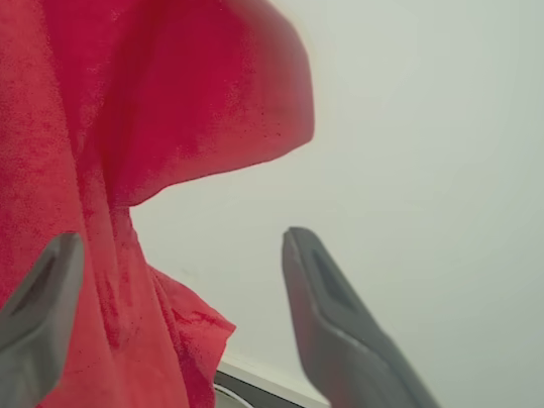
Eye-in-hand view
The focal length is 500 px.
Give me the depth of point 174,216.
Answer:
76 cm
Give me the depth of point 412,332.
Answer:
66 cm
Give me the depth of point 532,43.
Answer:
50 cm
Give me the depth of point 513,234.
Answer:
57 cm
